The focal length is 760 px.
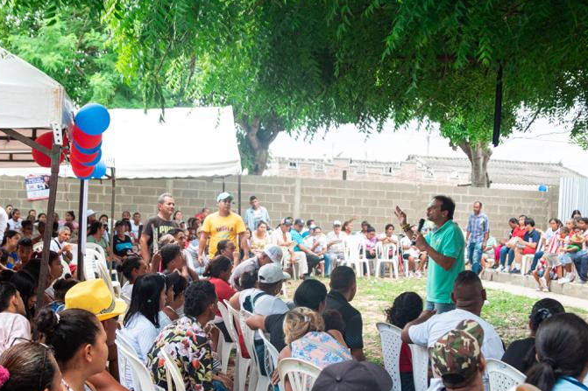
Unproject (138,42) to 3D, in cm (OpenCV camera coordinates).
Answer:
(-118, -116, 580)

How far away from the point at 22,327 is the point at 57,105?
1.97 m

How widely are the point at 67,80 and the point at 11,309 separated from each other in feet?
63.1

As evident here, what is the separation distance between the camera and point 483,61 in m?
4.91

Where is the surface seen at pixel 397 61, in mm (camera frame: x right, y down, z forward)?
(826, -1070, 6154)

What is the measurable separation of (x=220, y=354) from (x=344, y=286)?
1586 mm

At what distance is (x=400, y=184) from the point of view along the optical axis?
24.6m

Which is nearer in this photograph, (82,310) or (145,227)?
(82,310)

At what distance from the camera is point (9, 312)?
4846 mm

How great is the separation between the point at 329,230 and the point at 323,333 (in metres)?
19.5

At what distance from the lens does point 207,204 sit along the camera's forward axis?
2336 centimetres

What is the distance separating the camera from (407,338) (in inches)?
207

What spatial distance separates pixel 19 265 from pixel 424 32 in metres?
6.47

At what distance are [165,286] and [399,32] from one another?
2459 millimetres

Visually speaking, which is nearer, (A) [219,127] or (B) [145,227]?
(B) [145,227]

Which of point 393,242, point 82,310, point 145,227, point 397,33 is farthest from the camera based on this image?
point 393,242

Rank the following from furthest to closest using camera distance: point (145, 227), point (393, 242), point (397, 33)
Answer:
point (393, 242)
point (145, 227)
point (397, 33)

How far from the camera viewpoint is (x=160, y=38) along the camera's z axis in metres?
5.69

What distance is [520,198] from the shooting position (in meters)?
25.1

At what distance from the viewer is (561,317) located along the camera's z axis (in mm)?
3192

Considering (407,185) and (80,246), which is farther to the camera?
(407,185)

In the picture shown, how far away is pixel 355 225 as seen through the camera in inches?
953

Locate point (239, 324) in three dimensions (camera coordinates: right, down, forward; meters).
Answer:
(-0.46, 1.08, 6.38)
